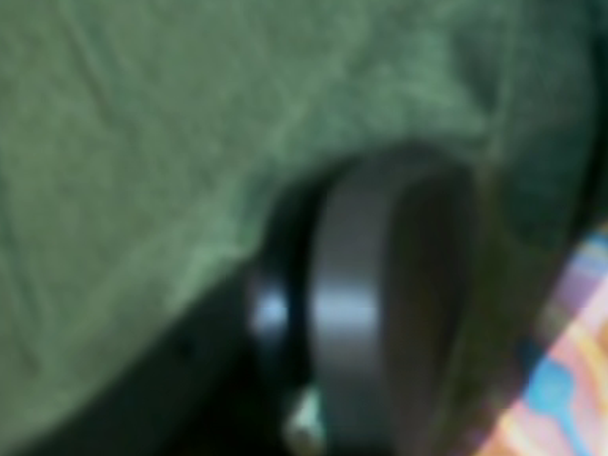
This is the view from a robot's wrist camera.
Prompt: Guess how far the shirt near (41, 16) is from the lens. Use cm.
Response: The depth is 28.9 centimeters.

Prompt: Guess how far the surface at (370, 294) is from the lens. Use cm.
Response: The depth is 8.7 centimeters.

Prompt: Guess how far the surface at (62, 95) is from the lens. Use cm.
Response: The depth is 28.5 centimeters.

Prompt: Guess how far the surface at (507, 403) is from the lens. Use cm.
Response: The depth is 17.4 centimeters.

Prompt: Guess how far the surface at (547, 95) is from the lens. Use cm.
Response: The depth is 13.2 centimeters.

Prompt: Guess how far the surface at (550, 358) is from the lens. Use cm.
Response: The depth is 16.6 centimeters.

